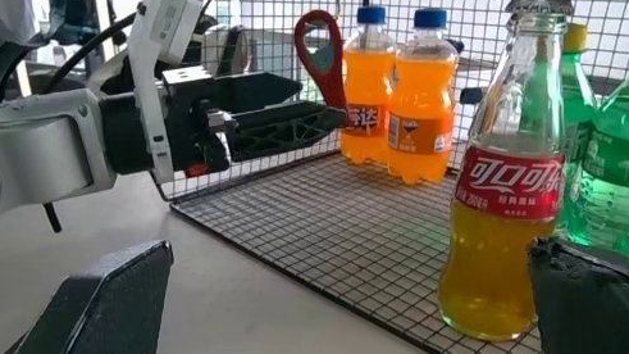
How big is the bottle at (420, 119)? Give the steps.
Actual span ≈ 15.7 cm
Opposite edges: (416, 183), (429, 9)
Span in pixels = sqrt((429 - 416)^2 + (183 - 9)^2) = 174 px
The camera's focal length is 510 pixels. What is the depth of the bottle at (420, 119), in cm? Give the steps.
Distance from the camera = focal length * actual span / span in pixels = 510 * 15.7 / 174 = 46.0 cm
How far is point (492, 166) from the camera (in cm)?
25.8
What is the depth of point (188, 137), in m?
0.30
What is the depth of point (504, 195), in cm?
25.7
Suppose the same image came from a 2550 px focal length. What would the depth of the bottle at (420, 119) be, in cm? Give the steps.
Distance from the camera = focal length * actual span / span in pixels = 2550 * 15.7 / 174 = 230.1 cm
